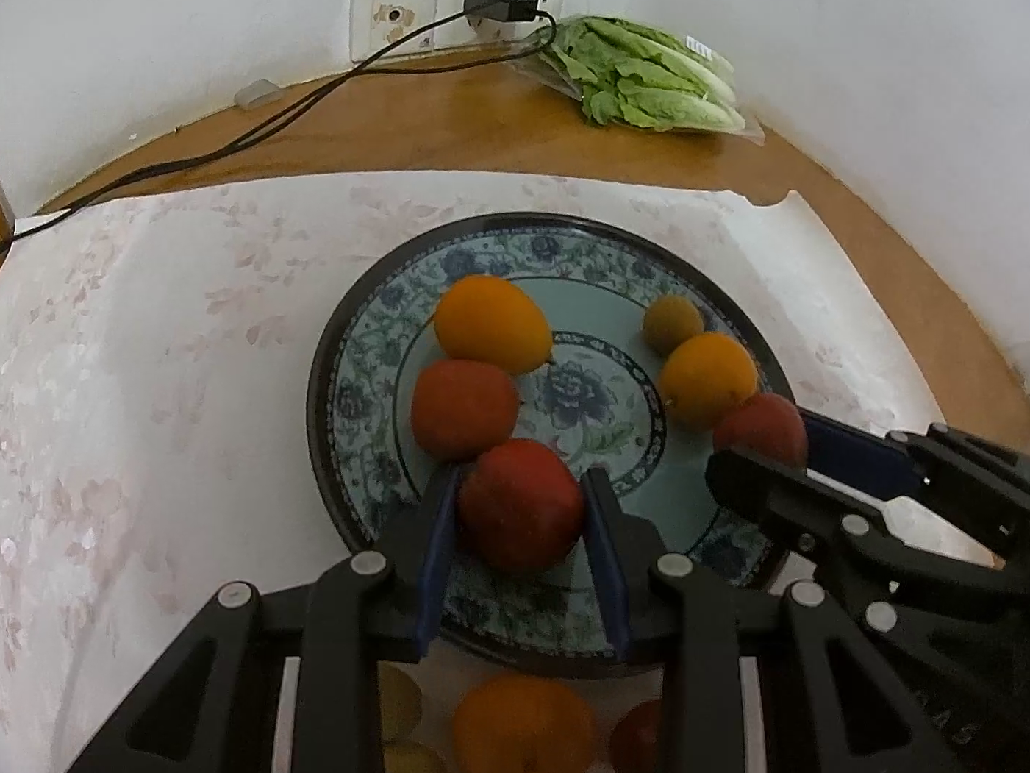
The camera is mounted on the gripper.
> On the screen, to get to the green fruit near (397,688), which vertical direction does the red fruit near (520,502) need to take? Return JSON.
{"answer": "down"}
> As the camera sees it, how much left or right, up or down, and forward or back does the red fruit near (520,502) need to travel to get to the blue-patterned plate near (593,403)? [cm] Positive means right and up and forward. Return JSON.
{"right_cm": 3, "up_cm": 2, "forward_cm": 6}
> Is the red fruit near (520,502) more than 5 centimetres wide? Return JSON.
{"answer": false}
> When the green fruit near (397,688) is moved to the blue-patterned plate near (593,403), does it go right or left in the photo? Return JSON.
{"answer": "right"}
> which direction in depth does the green fruit near (397,688) travel to get to the blue-patterned plate near (593,403): farther from the camera or closer to it? Return JSON.
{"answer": "farther"}
